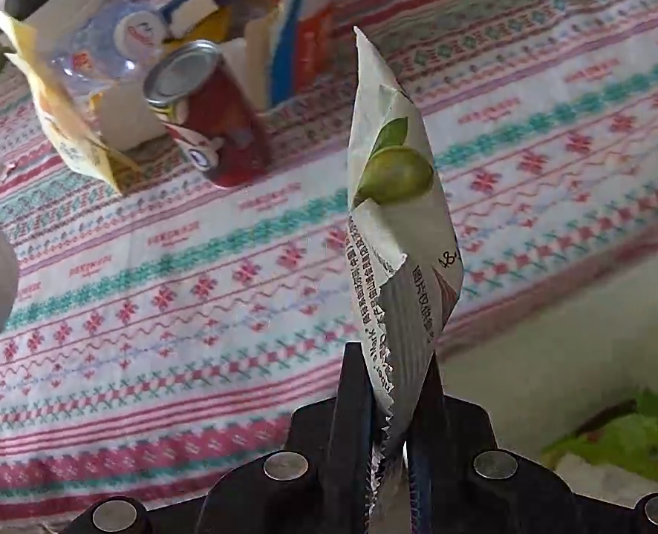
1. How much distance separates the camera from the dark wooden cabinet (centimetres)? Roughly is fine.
Not in this picture
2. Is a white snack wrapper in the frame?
Yes
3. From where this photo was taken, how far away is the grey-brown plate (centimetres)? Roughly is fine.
Grey-brown plate not visible
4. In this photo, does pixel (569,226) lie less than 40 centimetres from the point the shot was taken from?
Yes
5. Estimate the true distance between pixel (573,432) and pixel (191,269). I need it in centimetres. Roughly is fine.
35 centimetres
